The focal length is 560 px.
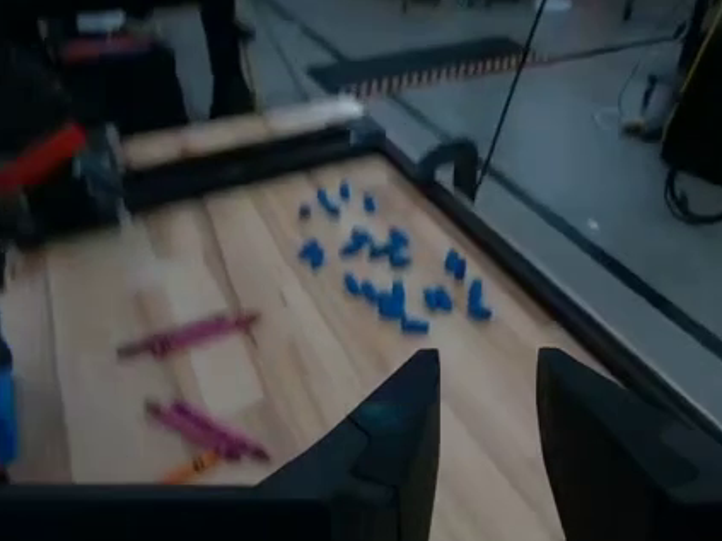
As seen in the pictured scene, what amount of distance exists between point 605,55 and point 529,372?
140.36 inches

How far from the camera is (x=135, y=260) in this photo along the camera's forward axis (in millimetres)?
582

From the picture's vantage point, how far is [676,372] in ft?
4.749

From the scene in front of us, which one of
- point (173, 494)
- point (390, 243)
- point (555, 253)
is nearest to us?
point (173, 494)

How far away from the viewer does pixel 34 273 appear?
0.573 metres

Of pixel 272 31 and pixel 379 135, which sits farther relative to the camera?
pixel 272 31

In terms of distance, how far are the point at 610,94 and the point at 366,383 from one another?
2993 millimetres

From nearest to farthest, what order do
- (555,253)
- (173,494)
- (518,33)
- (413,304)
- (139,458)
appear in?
(173,494) < (139,458) < (413,304) < (555,253) < (518,33)

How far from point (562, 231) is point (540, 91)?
1.323 m

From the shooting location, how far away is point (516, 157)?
7.944ft

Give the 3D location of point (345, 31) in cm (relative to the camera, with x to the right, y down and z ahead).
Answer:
(-8.6, -154.1, 361.8)

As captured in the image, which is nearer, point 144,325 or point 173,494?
point 173,494

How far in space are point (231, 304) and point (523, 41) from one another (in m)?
3.476

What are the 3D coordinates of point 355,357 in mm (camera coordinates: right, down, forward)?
(-2, 72, 465)

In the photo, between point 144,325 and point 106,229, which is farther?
point 106,229

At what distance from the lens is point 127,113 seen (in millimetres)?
2429

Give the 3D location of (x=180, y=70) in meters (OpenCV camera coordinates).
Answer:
(-0.916, -1.029, 2.995)

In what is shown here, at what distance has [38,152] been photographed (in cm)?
53.6

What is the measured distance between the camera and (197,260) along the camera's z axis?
57.7cm

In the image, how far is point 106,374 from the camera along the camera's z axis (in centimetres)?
46.7

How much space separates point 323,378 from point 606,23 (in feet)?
13.778

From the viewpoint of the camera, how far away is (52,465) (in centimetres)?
40.8

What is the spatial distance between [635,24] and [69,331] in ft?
14.097
